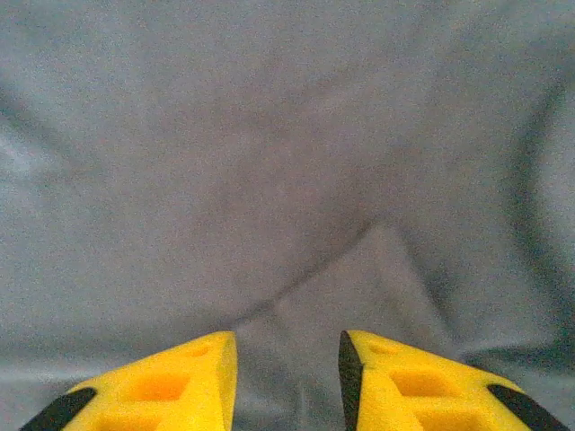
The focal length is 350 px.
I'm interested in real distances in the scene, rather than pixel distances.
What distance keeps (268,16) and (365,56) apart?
33 millimetres

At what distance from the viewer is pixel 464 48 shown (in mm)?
103

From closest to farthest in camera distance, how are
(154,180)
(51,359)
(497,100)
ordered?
(497,100) → (154,180) → (51,359)

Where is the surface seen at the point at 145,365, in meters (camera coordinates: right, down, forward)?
(-0.029, 0.031, 0.072)

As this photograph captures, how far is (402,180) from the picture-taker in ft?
0.377

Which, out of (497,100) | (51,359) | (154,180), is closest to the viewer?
(497,100)

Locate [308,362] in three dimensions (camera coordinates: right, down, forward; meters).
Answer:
(0.010, 0.056, 0.135)

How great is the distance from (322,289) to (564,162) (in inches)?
3.36

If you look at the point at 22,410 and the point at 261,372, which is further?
the point at 22,410

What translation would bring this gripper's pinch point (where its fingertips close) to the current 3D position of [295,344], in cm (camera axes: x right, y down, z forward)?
(0.3, 1.4, 4.2)

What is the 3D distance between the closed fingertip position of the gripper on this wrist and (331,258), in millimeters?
41

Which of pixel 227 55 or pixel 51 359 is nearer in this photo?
pixel 227 55

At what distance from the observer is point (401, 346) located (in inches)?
3.16

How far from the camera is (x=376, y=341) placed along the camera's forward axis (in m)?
0.082

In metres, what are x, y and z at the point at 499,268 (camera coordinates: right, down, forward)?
(0.071, 0.017, 0.115)

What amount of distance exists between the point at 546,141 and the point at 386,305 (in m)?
0.072

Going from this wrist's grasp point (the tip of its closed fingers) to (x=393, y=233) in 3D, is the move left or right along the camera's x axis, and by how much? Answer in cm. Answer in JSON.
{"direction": "right", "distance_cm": 3.6}

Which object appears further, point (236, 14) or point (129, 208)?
point (129, 208)

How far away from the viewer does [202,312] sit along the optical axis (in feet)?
0.456

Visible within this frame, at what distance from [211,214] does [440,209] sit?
79 mm

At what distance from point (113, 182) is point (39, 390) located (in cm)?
11.1

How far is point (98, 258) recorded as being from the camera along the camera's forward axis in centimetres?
14.3

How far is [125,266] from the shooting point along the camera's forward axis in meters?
0.141

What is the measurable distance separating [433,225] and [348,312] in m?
0.043

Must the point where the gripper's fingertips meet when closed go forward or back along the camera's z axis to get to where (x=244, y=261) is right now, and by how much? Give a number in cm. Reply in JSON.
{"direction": "forward", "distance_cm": 3.9}

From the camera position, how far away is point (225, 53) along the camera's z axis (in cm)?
11.7

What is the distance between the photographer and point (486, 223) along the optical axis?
11.3cm
